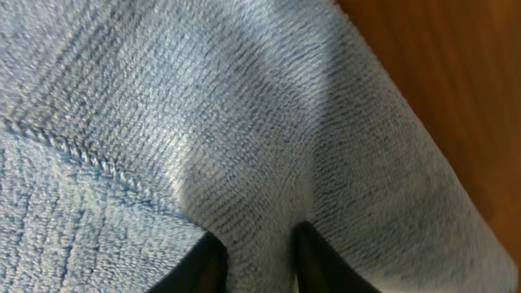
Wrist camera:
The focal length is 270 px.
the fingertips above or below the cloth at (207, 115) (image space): Below.
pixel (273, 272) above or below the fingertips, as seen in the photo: Below.
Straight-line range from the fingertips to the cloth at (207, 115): 4.9cm.
